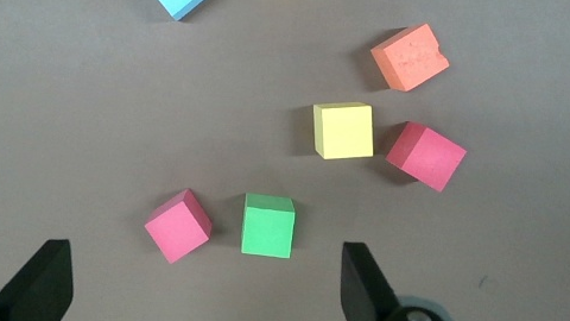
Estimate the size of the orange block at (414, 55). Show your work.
Actual size ≈ 7.3 cm
Edge pixels: (383, 72), (437, 43)
Size in the image = sqrt((437 - 383)^2 + (72 - 43)^2) = 61 px
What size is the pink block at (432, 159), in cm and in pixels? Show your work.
Actual size ≈ 7.9 cm
Edge pixels: (397, 138), (453, 171)
Size in the image = sqrt((453 - 397)^2 + (171 - 138)^2) = 65 px
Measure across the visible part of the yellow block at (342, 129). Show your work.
Actual size ≈ 6.6 cm
Edge pixels: (342, 104), (344, 157)
Size in the image = sqrt((344 - 342)^2 + (157 - 104)^2) = 53 px
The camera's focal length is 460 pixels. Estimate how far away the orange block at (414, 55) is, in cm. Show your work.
Distance from the camera = focal length * actual size / size in the image = 460 * 7.3 / 61 = 55.0 cm
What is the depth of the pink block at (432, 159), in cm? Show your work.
Distance from the camera = focal length * actual size / size in the image = 460 * 7.9 / 65 = 55.9 cm
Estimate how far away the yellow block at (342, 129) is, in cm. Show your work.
Distance from the camera = focal length * actual size / size in the image = 460 * 6.6 / 53 = 57.3 cm
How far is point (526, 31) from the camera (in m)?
0.62
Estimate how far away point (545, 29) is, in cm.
62.0
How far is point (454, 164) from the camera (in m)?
0.57
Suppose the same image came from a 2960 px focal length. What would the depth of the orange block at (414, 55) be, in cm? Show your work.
Distance from the camera = focal length * actual size / size in the image = 2960 * 7.3 / 61 = 354.2 cm
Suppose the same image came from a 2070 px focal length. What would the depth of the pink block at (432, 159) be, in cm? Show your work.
Distance from the camera = focal length * actual size / size in the image = 2070 * 7.9 / 65 = 251.6 cm
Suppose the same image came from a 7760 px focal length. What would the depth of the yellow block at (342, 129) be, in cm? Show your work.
Distance from the camera = focal length * actual size / size in the image = 7760 * 6.6 / 53 = 966.3 cm
